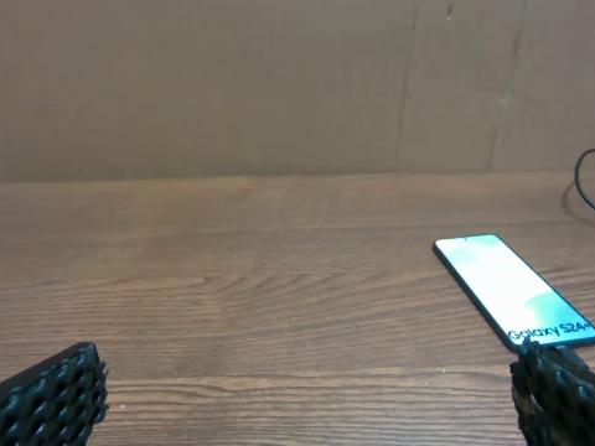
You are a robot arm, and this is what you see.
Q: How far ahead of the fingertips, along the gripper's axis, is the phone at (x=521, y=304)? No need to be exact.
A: About 211 millimeters.
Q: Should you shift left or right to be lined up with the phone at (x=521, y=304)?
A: Right.
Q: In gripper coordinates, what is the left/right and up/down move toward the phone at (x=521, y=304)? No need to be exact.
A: 195 millimeters right / 143 millimeters down.
